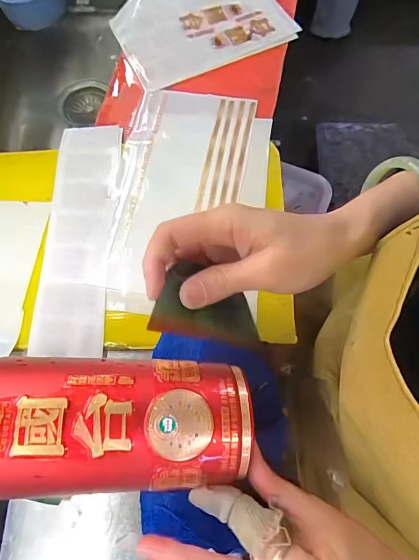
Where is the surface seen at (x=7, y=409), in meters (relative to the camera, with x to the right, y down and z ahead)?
(-0.112, 0.072, 0.188)

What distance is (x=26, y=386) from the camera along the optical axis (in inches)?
8.32

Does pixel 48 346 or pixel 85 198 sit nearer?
pixel 48 346

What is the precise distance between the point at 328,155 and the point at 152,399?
1151 mm

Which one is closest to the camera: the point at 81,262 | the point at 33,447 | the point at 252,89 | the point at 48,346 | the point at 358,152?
the point at 33,447

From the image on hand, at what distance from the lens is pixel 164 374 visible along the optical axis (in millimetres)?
221

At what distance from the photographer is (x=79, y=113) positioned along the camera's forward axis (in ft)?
2.051

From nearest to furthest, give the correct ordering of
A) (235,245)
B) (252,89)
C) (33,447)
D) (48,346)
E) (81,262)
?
1. (33,447)
2. (235,245)
3. (48,346)
4. (81,262)
5. (252,89)

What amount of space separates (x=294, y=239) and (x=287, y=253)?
0.034 feet

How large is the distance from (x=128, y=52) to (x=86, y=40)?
0.247 meters

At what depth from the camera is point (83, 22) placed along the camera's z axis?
2.094 ft

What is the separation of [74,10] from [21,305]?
1.817ft

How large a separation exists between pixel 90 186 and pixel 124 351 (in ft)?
0.643

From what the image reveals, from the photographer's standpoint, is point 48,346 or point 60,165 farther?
point 60,165

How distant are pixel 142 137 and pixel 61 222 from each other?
5.65 inches

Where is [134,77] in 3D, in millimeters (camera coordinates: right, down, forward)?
(-98, -262, 469)

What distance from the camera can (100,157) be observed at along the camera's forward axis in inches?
16.41

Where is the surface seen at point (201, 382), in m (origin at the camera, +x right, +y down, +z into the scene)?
(-0.005, 0.065, 0.219)

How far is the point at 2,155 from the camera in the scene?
42.5cm

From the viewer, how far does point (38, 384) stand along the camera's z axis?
0.213 metres

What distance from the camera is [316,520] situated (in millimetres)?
217

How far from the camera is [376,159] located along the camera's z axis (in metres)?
1.214

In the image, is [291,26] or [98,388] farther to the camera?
[291,26]
